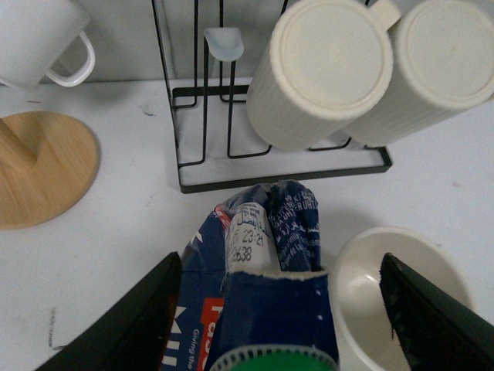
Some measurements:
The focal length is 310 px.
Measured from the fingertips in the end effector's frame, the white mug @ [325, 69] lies 0.035 m right, 0.041 m up and 0.106 m forward.
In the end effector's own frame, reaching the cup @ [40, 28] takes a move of 0.136 m left, 0.061 m up and 0.136 m forward.
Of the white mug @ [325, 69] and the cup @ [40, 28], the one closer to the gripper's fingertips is the white mug.
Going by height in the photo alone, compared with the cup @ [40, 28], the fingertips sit lower.
